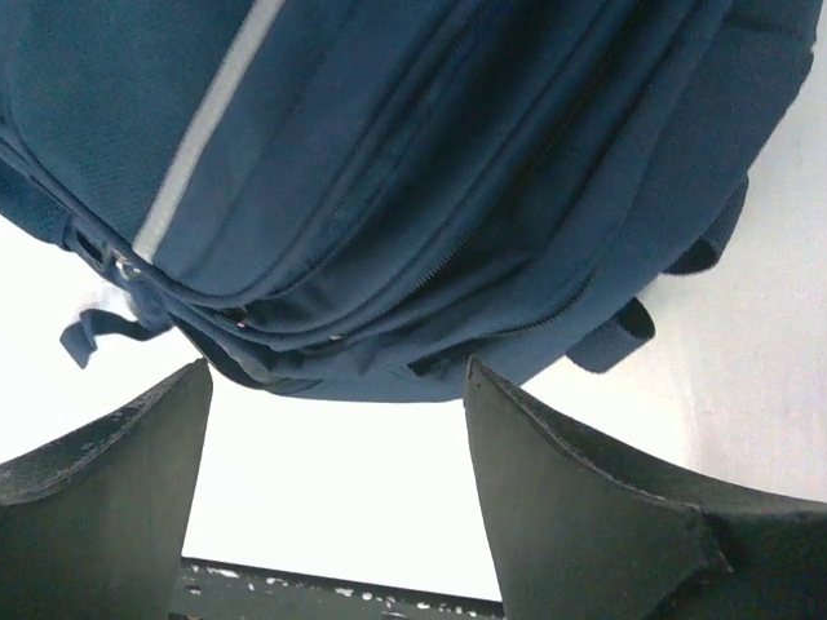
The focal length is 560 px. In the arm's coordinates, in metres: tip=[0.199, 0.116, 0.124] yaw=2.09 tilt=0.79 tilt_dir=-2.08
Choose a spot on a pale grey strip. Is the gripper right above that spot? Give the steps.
Pale grey strip: at (209, 123)
Going straight down, the gripper lands at: (406, 326)
Error right in the image ≈ -0.061 m
Error up in the image ≈ 0.068 m
Image right, in the arm's axes = (cos(yaw), sin(yaw)) = (cos(2.09), sin(2.09)) = (-0.496, 0.868)
Image up, in the arm's axes = (-sin(yaw), cos(yaw)) = (-0.868, -0.496)
Move = error right × image right + error up × image up = -0.061 × (-0.496, 0.868) + 0.068 × (-0.868, -0.496) = (-0.029, -0.087) m
New position = tip + move = (0.199, 0.116) + (-0.029, -0.087) = (0.170, 0.029) m
Distance to move = √((-0.029)² + (-0.087)²) = 0.092 m
Lined up (within 0.02 m)? 0.092 ≥ 0.02, so no
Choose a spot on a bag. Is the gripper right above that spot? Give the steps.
Bag: at (380, 190)
Going straight down, the gripper lands at: (406, 326)
Error right in the image ≈ -0.003 m
Error up in the image ≈ 0.047 m
Image right, in the arm's axes = (cos(yaw), sin(yaw)) = (cos(2.09), sin(2.09)) = (-0.496, 0.868)
Image up, in the arm's axes = (-sin(yaw), cos(yaw)) = (-0.868, -0.496)
Move = error right × image right + error up × image up = -0.003 × (-0.496, 0.868) + 0.047 × (-0.868, -0.496) = (-0.039, -0.026) m
New position = tip + move = (0.199, 0.116) + (-0.039, -0.026) = (0.160, 0.090) m
Distance to move = √((-0.039)² + (-0.026)²) = 0.047 m
Lined up (within 0.02 m)? 0.047 ≥ 0.02, so no
